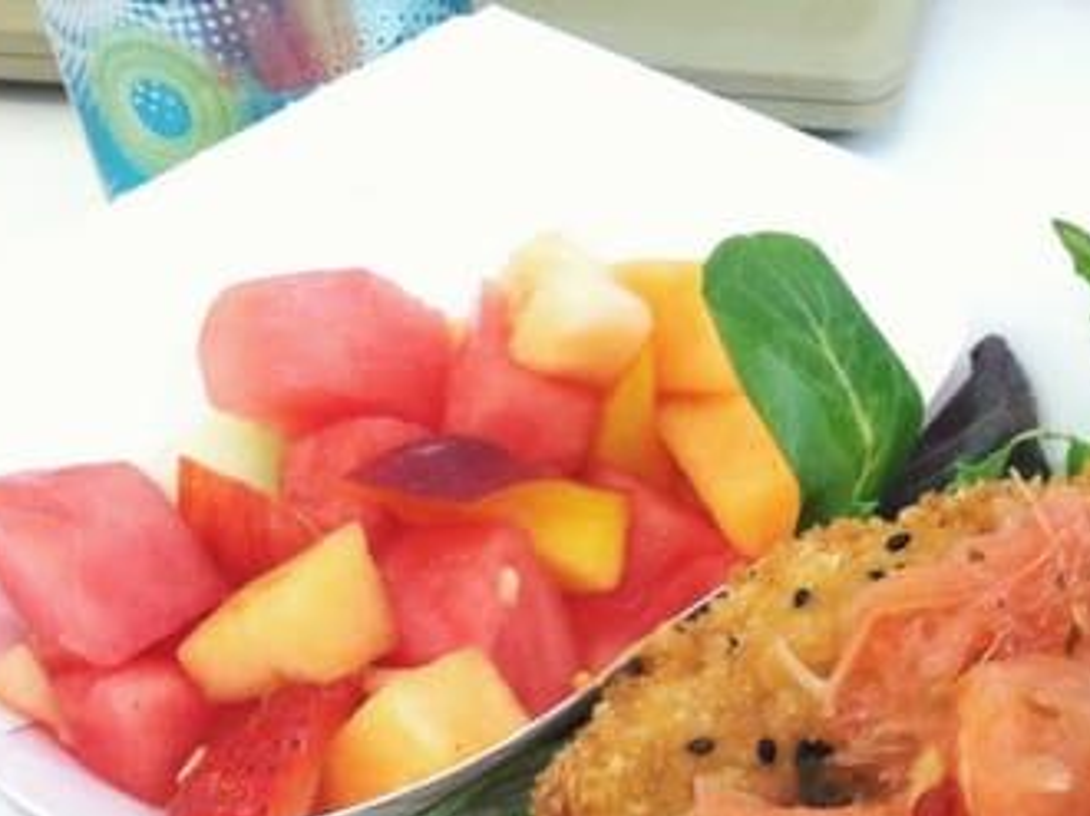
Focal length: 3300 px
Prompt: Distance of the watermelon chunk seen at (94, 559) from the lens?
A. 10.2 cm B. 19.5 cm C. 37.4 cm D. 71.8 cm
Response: C. 37.4 cm

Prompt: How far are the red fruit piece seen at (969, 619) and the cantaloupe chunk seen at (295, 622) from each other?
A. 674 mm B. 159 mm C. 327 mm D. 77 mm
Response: D. 77 mm

